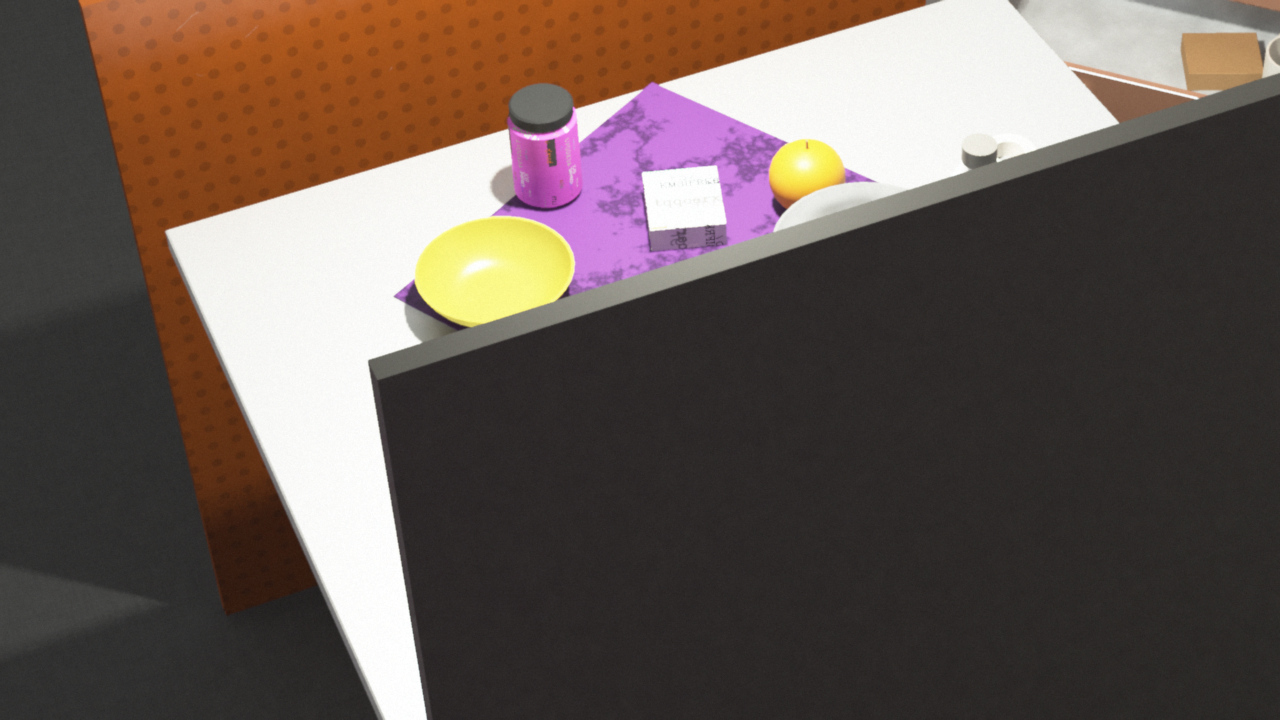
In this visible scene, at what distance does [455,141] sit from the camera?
2.948m

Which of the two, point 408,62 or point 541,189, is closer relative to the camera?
point 541,189

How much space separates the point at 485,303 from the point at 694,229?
21.8 cm

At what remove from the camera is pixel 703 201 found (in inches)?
101.83

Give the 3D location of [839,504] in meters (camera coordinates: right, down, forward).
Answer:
(0.141, 0.102, 1.850)

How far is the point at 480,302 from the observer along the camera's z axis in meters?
2.531

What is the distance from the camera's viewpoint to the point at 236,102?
110.03 inches

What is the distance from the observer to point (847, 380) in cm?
176.9

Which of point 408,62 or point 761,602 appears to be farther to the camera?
point 408,62

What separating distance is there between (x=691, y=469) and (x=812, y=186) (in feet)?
2.768

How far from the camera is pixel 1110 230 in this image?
1.778 m

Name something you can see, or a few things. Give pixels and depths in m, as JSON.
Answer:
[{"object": "box", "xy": [684, 208], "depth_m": 2.580}]

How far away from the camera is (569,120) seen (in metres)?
2.574

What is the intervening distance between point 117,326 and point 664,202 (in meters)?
1.346

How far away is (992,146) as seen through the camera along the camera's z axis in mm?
2186

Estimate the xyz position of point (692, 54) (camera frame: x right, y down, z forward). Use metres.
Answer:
(0.060, -0.351, 3.004)

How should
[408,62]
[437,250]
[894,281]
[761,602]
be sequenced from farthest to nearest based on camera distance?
[408,62]
[437,250]
[761,602]
[894,281]

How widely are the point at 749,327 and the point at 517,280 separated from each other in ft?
2.874
